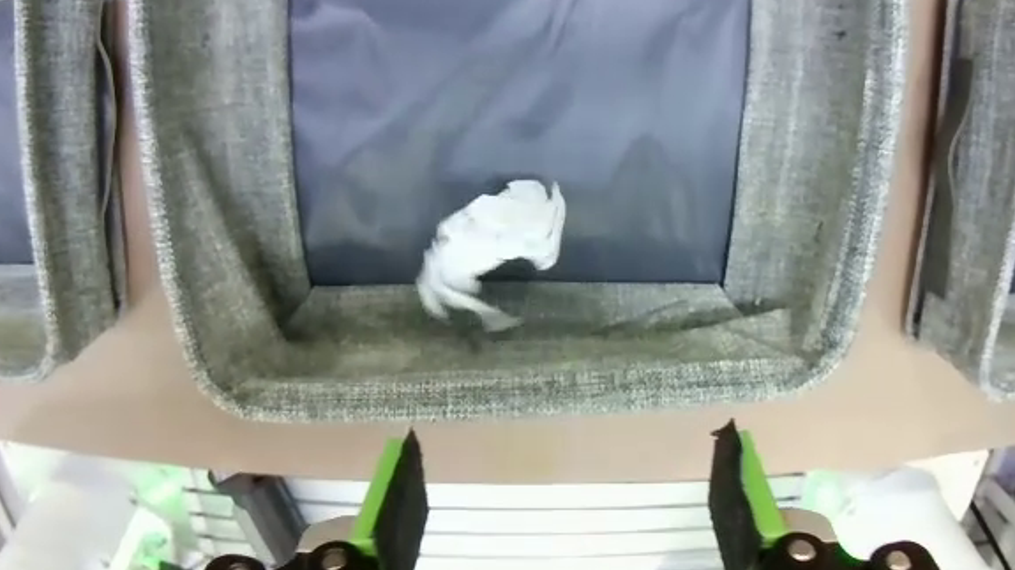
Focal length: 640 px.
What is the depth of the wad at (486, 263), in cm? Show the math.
Real size: about 7.1 cm
Endpoints: (463, 310), (529, 179)
Apparent size = sqrt((529 - 463)^2 + (310 - 179)^2) = 147 px
Distance = focal length * real size / apparent size = 640 * 7.1 / 147 = 30.9 cm
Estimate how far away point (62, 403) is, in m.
0.33
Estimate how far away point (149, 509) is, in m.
0.52
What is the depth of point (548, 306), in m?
0.32
